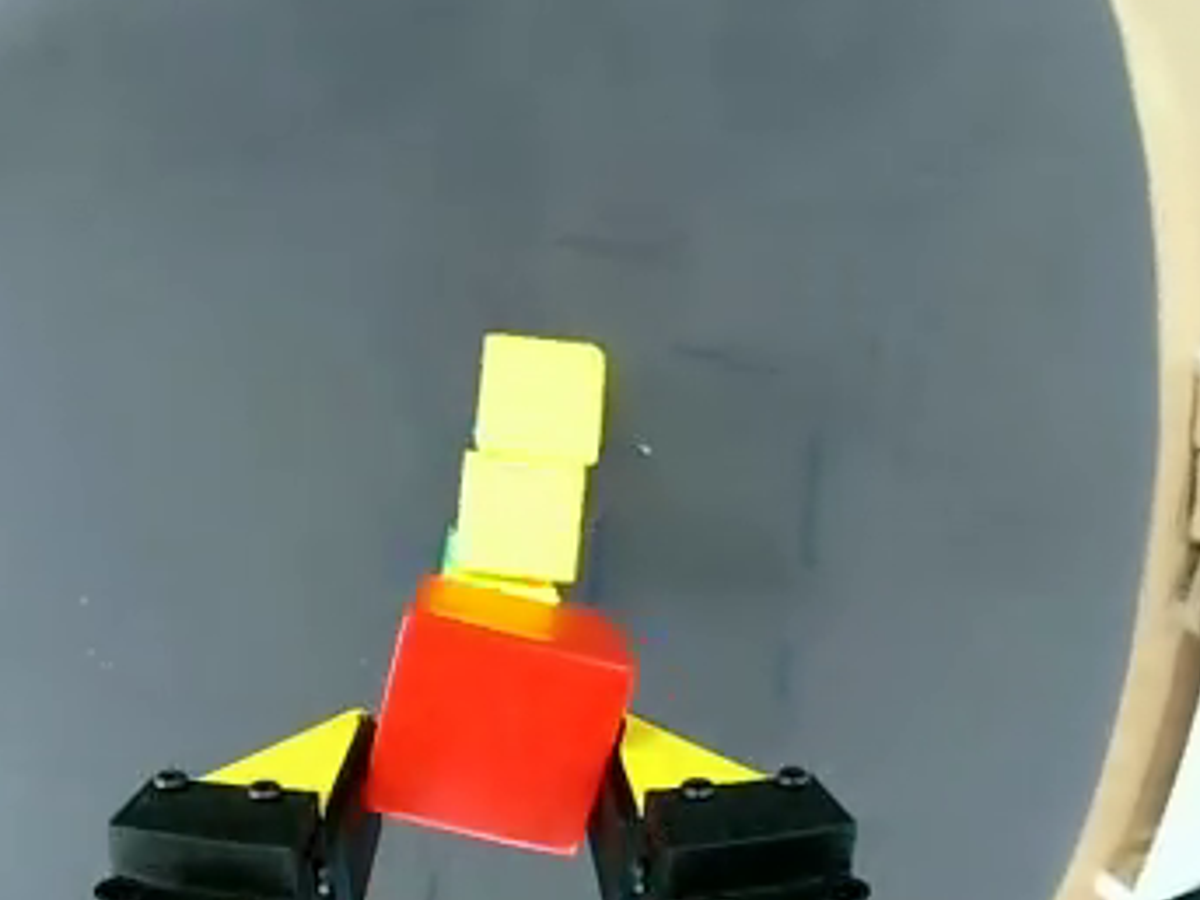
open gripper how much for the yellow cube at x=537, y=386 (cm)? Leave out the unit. 3.1
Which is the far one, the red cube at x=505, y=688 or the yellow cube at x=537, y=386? yellow cube
